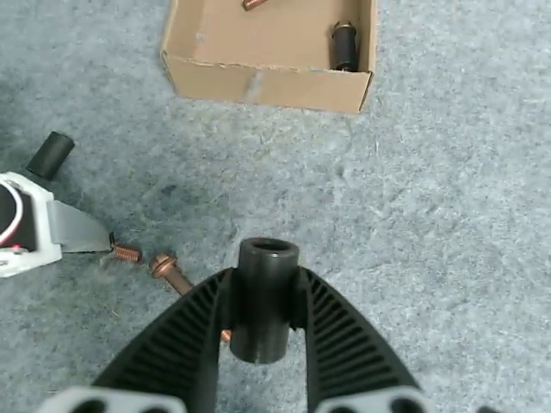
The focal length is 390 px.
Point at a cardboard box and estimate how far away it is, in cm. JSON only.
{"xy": [264, 55], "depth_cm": 33.1}
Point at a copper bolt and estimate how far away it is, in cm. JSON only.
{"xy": [164, 267], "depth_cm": 26.1}
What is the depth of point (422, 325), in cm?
25.9
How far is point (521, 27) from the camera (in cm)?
34.5
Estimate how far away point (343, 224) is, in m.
0.283
